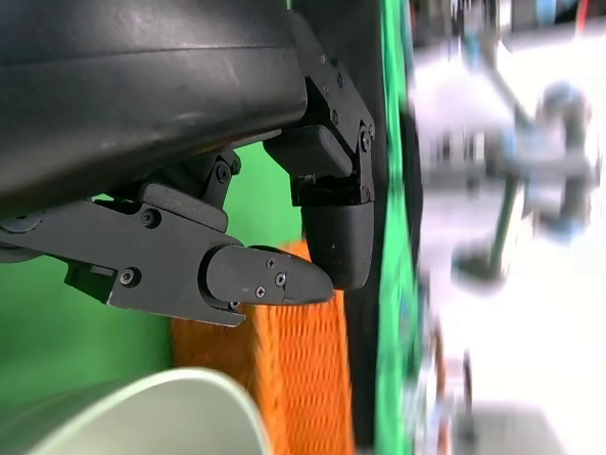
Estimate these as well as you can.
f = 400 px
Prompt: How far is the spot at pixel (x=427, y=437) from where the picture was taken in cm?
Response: 96.1

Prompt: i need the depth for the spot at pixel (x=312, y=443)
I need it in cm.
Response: 39.8

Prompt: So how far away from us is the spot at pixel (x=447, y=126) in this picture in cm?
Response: 189.0

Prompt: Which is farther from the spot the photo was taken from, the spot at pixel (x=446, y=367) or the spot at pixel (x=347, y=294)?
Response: spot at pixel (x=446, y=367)

